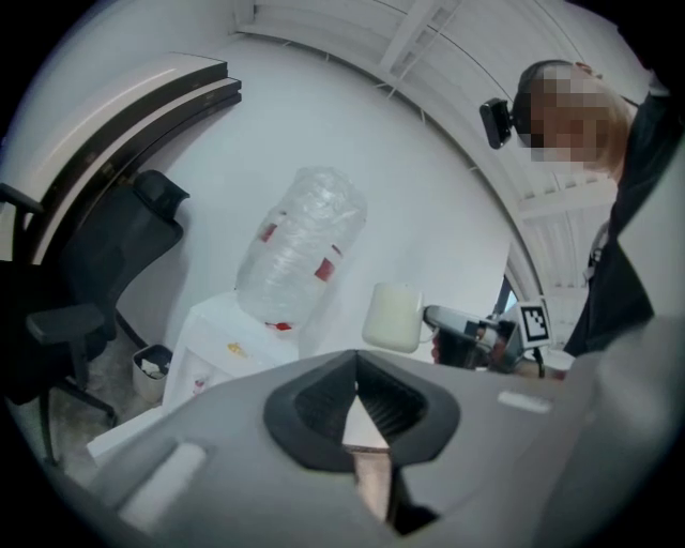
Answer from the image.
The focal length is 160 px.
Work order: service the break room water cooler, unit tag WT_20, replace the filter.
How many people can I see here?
There is one person in view.
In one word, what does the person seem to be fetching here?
Water
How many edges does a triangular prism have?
A triangular prism has nine edges.
How much distance separates the camera from the cup at (393, 316)?
20.3 centimeters
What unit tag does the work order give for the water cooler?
The unit tag is WT_20.
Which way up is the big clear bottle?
Upside down
